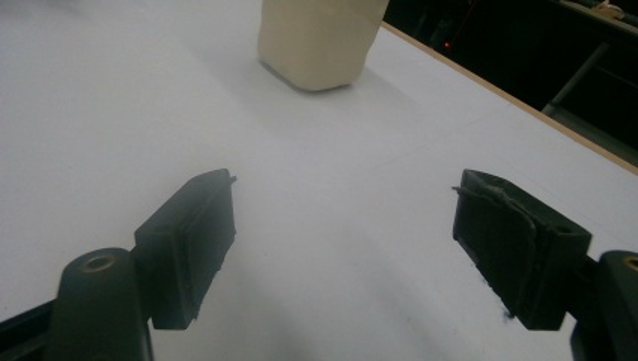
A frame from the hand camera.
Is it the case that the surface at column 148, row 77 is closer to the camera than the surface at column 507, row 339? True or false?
False

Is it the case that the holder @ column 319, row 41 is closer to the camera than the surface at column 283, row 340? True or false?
False

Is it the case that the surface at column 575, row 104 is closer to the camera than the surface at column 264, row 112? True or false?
False

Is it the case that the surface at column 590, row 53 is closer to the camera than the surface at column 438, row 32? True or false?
True

